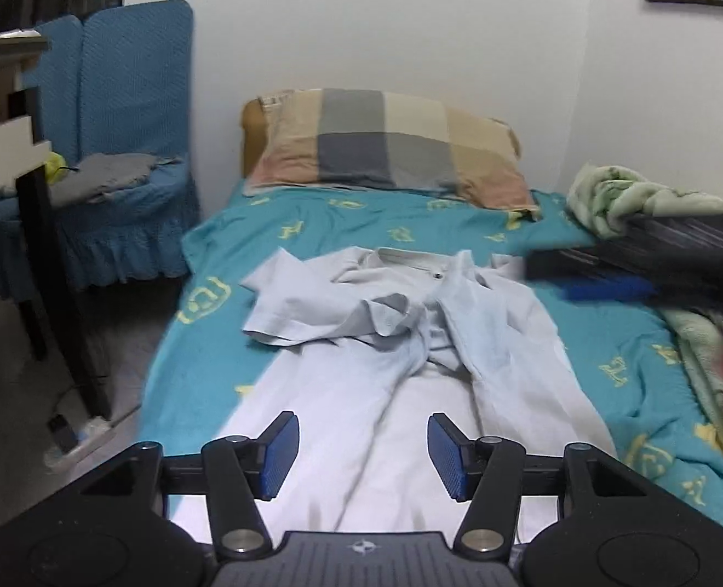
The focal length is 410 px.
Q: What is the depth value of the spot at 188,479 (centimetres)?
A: 8.7
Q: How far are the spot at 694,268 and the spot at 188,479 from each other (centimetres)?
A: 20.1
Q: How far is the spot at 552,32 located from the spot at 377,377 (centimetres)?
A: 140.0
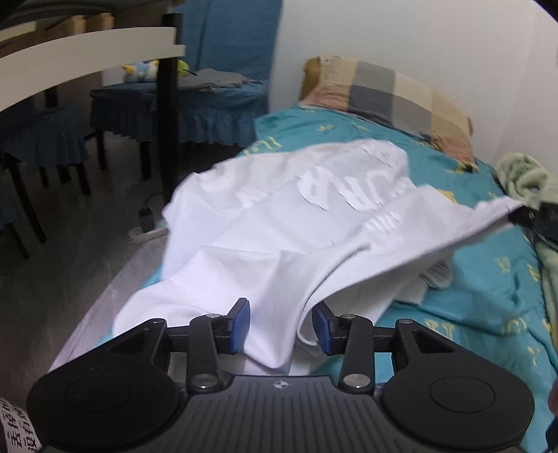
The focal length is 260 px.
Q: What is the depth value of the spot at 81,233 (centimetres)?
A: 81.1
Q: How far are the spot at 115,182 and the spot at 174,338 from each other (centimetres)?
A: 131.2
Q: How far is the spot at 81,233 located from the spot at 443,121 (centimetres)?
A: 152.6
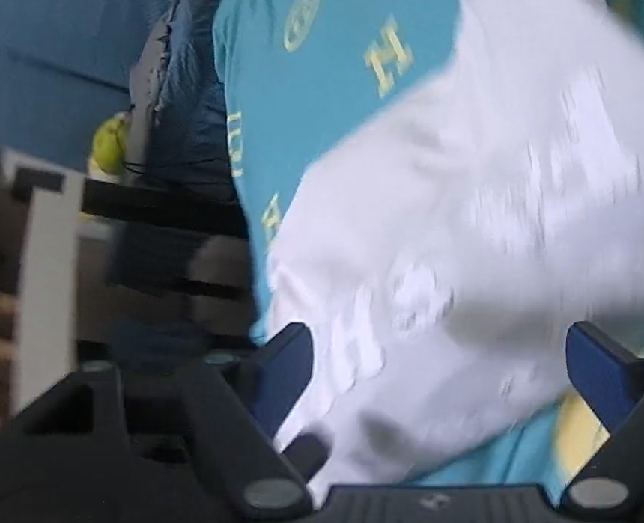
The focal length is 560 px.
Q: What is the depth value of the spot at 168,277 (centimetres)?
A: 159.5
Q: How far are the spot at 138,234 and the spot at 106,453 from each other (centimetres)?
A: 139.0
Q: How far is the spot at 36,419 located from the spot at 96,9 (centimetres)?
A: 147.2
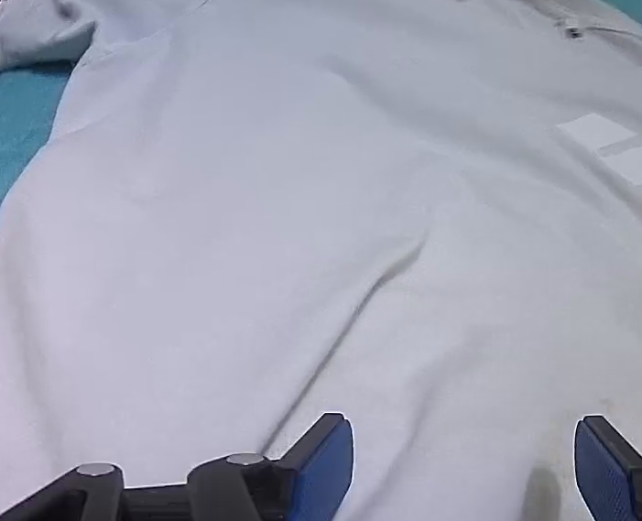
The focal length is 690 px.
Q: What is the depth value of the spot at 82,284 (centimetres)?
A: 20.1
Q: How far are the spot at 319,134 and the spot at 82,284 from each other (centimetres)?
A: 11.6
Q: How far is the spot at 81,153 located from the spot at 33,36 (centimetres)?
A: 10.2
